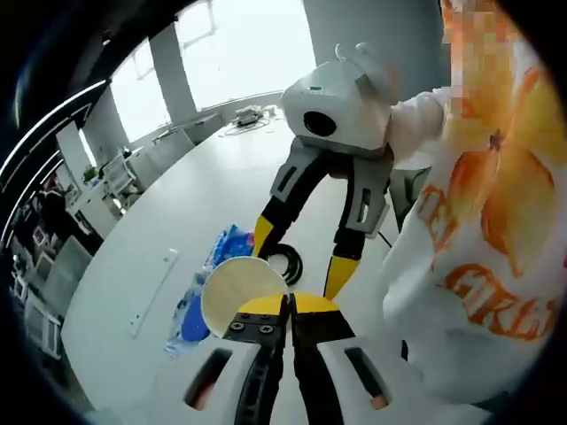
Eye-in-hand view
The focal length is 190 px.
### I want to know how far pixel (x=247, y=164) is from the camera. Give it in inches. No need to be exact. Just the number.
31

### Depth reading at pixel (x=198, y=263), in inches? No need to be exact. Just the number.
17

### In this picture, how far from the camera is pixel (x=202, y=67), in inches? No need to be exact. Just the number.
71

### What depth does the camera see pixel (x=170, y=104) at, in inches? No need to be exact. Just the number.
86

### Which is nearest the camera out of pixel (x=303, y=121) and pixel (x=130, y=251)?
pixel (x=303, y=121)

